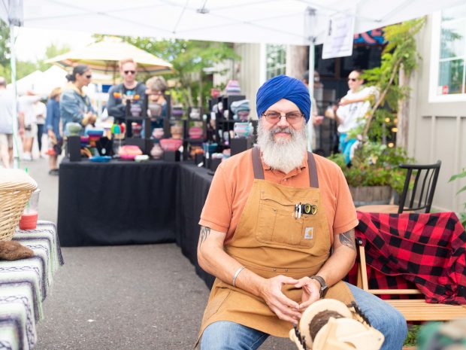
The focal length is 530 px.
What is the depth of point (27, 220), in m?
2.352
